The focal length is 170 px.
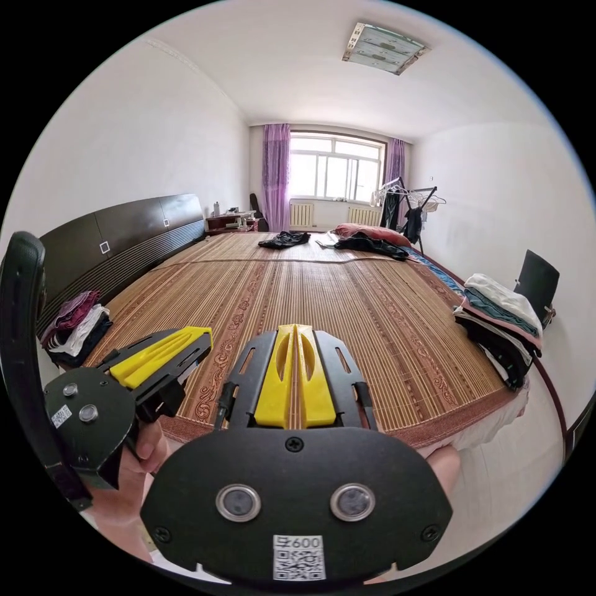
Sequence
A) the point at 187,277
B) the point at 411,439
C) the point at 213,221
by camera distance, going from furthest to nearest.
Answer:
the point at 213,221, the point at 187,277, the point at 411,439

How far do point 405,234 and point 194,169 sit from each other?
4.044 metres

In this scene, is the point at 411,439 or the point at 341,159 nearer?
the point at 411,439

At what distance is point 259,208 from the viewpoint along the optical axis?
15.814ft

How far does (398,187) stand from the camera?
280.0cm

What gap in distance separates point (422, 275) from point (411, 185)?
5022mm

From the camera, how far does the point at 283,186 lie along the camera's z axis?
443.5cm

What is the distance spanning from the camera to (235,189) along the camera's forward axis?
141.45 inches

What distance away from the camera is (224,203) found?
10.394 ft

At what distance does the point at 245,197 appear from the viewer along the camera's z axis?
4.277 metres

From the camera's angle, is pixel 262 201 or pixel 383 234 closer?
pixel 383 234

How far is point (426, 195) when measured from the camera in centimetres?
281.8

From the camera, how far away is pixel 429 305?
859mm

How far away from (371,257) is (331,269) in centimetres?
41.7

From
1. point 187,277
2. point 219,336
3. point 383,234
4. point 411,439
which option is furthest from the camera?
point 383,234

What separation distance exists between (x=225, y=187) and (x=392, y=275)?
12.211ft

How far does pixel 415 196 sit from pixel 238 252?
15.260 feet

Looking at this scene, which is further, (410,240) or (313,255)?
(410,240)

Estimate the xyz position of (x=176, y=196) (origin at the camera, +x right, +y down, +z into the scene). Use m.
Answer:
(-1.577, -1.389, 1.677)

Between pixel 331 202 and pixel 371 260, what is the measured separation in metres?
4.503

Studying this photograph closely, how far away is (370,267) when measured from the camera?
1246 millimetres

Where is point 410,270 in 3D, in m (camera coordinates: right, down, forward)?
(0.911, -0.269, 1.238)

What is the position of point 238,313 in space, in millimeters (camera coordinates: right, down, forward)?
(-288, 43, 812)
